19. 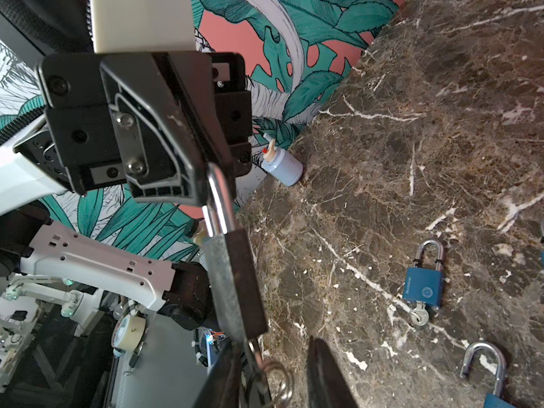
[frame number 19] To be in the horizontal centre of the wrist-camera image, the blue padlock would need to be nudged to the left.
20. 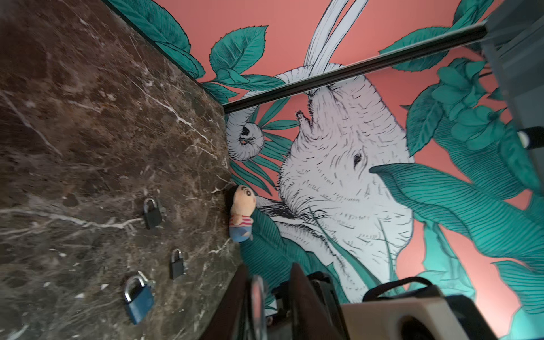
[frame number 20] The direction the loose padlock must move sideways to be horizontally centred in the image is right.
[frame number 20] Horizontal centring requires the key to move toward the right.
